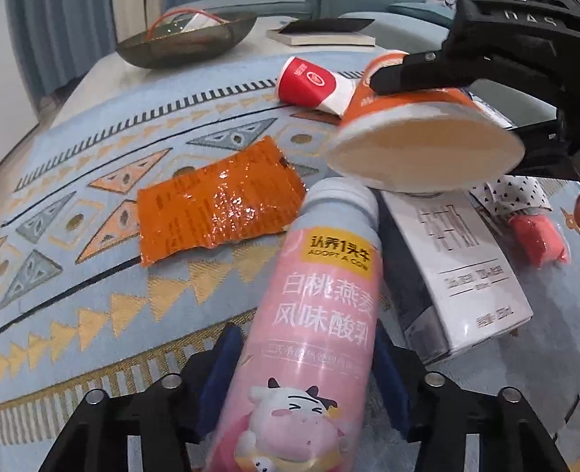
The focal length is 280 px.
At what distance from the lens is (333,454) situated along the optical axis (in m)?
0.059

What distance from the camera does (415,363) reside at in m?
0.078

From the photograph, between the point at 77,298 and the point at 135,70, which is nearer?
the point at 77,298

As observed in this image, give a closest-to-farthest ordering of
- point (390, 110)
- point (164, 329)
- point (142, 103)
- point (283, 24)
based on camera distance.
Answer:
point (390, 110)
point (164, 329)
point (142, 103)
point (283, 24)

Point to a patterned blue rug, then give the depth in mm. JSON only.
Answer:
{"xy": [94, 249], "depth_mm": 154}

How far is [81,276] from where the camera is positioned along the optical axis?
14.2 cm

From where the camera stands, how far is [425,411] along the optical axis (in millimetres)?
59

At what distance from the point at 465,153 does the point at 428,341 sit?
0.084 meters

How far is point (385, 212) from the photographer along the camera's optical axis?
13.1 centimetres

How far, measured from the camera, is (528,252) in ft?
0.474

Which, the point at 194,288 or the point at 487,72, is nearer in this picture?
the point at 487,72

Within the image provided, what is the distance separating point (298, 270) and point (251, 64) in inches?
15.20

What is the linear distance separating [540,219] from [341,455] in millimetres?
208

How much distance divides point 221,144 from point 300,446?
0.218 m

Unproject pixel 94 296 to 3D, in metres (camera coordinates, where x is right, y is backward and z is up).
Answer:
(-0.120, -0.134, -0.033)

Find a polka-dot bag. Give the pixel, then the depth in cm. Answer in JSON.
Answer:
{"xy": [514, 191], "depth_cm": 15.7}

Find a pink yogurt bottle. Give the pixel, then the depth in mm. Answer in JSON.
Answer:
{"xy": [304, 343], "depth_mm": 81}

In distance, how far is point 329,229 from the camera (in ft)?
0.358

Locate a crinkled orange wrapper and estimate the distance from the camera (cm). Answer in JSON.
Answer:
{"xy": [215, 209], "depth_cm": 16.1}

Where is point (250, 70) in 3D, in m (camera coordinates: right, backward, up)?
(-0.060, -0.342, 0.239)

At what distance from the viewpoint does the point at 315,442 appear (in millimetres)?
60

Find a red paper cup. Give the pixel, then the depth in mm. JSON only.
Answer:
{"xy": [309, 83], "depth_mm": 231}

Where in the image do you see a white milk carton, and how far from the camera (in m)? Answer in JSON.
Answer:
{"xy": [456, 271], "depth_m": 0.103}
